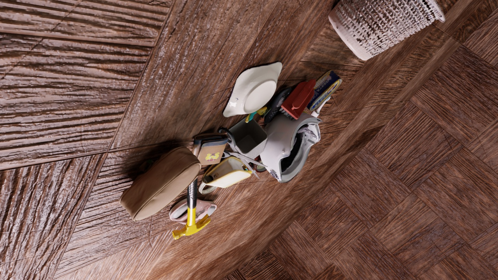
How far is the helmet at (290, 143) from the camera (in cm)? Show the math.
Edges: (281, 113), (281, 182)
Actual size across the line of sight ~ 22.7 cm
Apparent size = 182 - 113 = 69 px
Focal length ~ 360 px
Distance = focal length * actual size / apparent size = 360 * 22.7 / 69 = 118.4 cm
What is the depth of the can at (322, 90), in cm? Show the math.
Edges: (338, 75), (306, 107)
Actual size across the line of sight ~ 15.0 cm
Apparent size = sqrt((338 - 306)**2 + (107 - 75)**2) = 45 px
Distance = focal length * actual size / apparent size = 360 * 15.0 / 45 = 120.0 cm
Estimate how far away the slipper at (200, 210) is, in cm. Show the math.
Edges: (168, 215), (216, 206)
Actual size across the line of sight ~ 17.3 cm
Apparent size = sqrt((216 - 168)**2 + (215 - 206)**2) = 49 px
Distance = focal length * actual size / apparent size = 360 * 17.3 / 49 = 127.1 cm
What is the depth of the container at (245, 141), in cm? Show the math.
Edges: (237, 122), (260, 154)
Actual size across the line of sight ~ 11.4 cm
Apparent size = sqrt((260 - 237)**2 + (154 - 122)**2) = 39 px
Distance = focal length * actual size / apparent size = 360 * 11.4 / 39 = 105.2 cm
